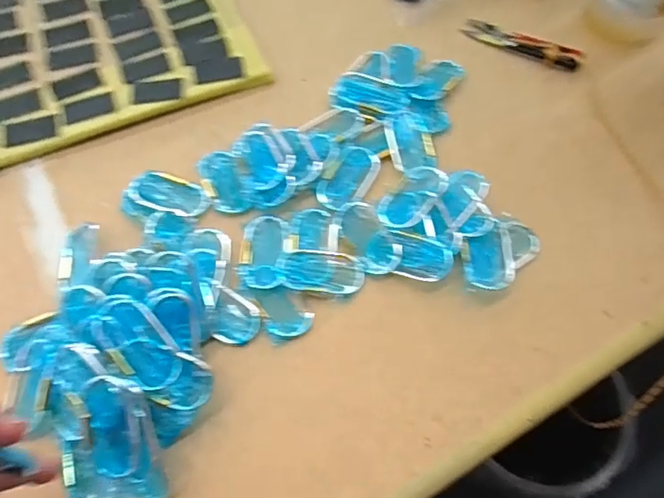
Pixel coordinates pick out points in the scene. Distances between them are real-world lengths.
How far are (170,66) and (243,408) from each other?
29.0 centimetres

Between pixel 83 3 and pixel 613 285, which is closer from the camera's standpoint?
pixel 613 285

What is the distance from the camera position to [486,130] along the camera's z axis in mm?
428

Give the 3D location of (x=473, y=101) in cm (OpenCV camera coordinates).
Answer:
(11.9, -12.4, 44.0)

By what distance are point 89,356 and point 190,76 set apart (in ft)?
0.80

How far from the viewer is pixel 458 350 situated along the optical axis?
0.35 m

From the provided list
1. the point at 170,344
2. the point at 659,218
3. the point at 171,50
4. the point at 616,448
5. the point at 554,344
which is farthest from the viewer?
the point at 616,448

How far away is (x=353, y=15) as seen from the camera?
1.598 feet

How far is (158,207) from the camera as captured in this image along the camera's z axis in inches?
15.19

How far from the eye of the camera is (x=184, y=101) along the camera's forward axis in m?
0.43

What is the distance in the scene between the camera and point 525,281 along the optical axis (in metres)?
0.36

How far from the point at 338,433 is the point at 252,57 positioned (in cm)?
31.2

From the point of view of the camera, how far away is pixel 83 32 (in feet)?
1.52

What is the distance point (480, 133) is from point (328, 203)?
0.14m

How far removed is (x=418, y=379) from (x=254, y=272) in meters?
0.13

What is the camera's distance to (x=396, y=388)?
33.4 cm

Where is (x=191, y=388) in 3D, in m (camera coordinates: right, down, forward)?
(-0.083, 0.083, 0.310)

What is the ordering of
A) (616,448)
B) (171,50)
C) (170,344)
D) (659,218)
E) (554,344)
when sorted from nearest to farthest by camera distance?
(170,344) → (554,344) → (659,218) → (171,50) → (616,448)

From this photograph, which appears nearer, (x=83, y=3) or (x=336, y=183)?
(x=336, y=183)

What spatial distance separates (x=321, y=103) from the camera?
446 millimetres

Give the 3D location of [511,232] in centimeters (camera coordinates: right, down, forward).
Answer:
(12.7, -1.2, 37.1)

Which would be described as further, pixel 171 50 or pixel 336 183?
pixel 171 50

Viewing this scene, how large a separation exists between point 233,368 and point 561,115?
1.076 ft
